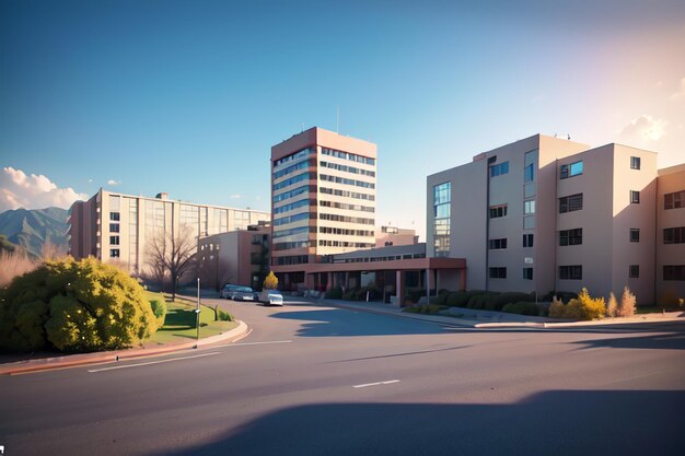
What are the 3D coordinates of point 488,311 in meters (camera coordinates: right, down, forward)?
(10.55, 6.00, 29.59)

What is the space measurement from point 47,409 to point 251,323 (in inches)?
665

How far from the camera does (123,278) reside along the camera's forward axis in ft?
48.0

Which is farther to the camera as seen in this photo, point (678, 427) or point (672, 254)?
point (672, 254)

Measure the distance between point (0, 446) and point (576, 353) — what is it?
14.7 metres

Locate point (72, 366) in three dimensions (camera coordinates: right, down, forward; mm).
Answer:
(-7818, 4028, 11883)

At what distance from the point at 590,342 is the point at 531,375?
7.93 m

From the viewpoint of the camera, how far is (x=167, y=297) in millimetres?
39281

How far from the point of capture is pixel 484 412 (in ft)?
24.2

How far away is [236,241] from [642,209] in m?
61.1

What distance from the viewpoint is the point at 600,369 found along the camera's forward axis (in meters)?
10.9

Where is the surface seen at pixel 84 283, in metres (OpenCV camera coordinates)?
(-8.56, 1.85, 13.62)

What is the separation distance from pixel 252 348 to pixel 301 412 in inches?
332

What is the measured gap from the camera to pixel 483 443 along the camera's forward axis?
238 inches

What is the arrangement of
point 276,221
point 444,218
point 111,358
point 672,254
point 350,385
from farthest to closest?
point 276,221 > point 444,218 > point 672,254 > point 111,358 > point 350,385

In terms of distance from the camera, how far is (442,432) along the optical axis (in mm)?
6461

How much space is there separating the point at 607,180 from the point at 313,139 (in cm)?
4664

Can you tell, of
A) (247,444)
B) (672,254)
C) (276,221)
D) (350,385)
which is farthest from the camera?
(276,221)

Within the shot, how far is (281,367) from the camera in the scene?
448 inches

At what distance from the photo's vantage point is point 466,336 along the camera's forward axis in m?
18.8

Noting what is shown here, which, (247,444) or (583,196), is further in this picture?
(583,196)

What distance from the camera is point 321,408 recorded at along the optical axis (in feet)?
25.2
